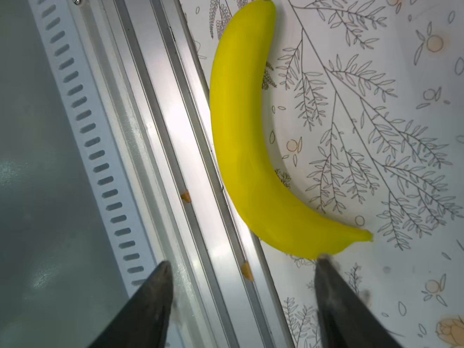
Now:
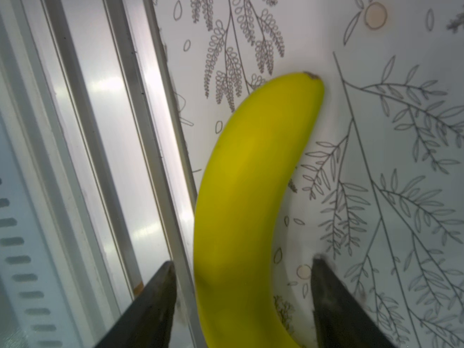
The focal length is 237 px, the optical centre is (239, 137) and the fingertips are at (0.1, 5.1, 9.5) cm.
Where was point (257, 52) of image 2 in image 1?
[238, 3]
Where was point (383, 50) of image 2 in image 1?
out of view
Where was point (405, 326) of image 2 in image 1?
[373, 174]
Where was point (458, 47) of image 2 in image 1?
out of view
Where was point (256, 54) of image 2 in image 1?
[238, 4]
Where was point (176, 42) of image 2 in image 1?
[191, 10]
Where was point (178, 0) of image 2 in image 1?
out of view
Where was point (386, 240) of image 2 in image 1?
[343, 107]
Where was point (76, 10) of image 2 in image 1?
[135, 10]
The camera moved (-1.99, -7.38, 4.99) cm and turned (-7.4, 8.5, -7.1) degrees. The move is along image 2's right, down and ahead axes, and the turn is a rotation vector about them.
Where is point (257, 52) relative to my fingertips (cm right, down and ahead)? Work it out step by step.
In image 1: (238, 3)
Lens distortion: small, but non-square pixels can throw off triangulation
Estimated depth ≈ 9.9 cm
Right of the camera ≈ 0.7 cm
Down from the camera ≈ -3.3 cm
From the fingertips = (right, down, depth) − fingertips = (0.7, -3.3, 9.9) − (0.1, 5.1, 9.5) = (0.6, -8.4, 0.4) cm
Between the fingers? no
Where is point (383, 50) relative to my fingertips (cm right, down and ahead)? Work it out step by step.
In image 1: out of view, so can't triangulate
Estimated depth ≈ 9.2 cm
Right of the camera ≈ 5.6 cm
Down from the camera ≈ -3.2 cm
From the fingertips = (right, down, depth) − fingertips = (5.6, -3.2, 9.2) − (0.1, 5.1, 9.5) = (5.5, -8.3, -0.3) cm
Between the fingers? no
